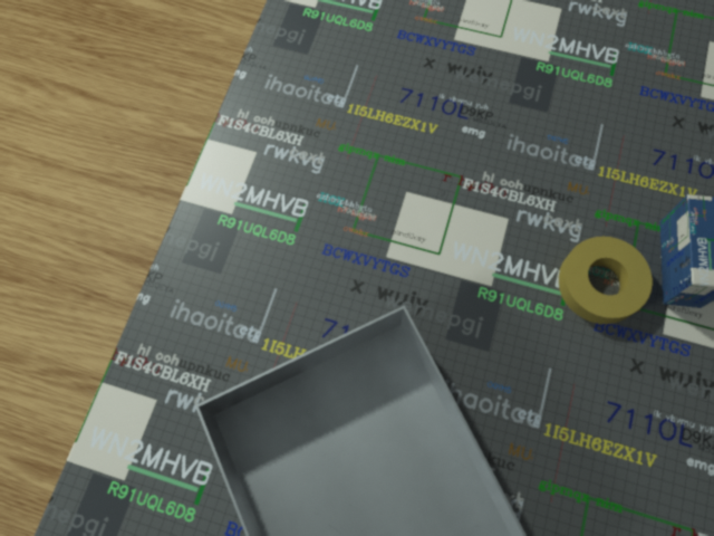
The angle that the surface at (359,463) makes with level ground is 0 degrees.
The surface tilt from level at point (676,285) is 90 degrees.
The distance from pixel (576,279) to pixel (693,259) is 85 millimetres.
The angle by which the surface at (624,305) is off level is 0 degrees.
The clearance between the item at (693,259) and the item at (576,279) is 16 millimetres.
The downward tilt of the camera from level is 70 degrees.
